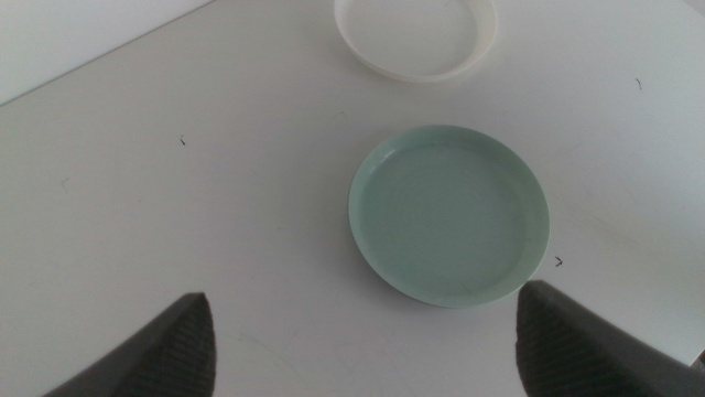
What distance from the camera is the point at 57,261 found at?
0.450 metres

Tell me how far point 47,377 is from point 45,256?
10.8 centimetres

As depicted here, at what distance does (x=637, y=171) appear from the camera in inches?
20.50

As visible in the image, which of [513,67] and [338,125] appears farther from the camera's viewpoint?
[513,67]

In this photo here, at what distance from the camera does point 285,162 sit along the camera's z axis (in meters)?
0.515

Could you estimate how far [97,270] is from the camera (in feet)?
1.473

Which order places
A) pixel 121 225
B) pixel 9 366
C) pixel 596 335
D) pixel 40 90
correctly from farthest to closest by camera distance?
pixel 40 90 → pixel 121 225 → pixel 9 366 → pixel 596 335

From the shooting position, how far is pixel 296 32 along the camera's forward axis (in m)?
0.610

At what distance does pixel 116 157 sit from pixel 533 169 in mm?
428

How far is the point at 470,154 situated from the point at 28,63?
1.487 feet

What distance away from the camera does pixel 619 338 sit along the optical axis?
0.089 m

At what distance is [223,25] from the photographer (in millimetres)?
605

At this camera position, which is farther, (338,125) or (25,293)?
(338,125)

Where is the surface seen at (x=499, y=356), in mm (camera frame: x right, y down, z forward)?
(126, 135, 427)

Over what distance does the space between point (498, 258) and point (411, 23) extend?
1.072 feet

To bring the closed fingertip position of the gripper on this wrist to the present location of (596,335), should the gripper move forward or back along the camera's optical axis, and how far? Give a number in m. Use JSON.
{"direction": "back", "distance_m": 0.030}

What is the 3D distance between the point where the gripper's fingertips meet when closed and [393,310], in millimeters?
332

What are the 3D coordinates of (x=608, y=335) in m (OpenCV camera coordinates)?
(0.046, 0.024, 0.090)

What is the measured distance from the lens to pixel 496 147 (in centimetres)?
48.9

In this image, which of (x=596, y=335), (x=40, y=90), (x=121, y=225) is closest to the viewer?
(x=596, y=335)

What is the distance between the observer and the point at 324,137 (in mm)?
538

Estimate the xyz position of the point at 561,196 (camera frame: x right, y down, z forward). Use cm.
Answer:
(21.2, -0.2, 50.7)

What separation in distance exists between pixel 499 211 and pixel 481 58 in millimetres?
214

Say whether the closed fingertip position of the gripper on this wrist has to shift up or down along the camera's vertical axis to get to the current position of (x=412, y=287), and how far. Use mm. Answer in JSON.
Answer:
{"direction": "down", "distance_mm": 45}

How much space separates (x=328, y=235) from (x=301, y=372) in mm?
126

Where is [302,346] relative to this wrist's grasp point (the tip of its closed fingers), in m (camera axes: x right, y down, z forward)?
(-0.046, 0.094, 0.304)

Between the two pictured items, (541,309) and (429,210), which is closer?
(541,309)
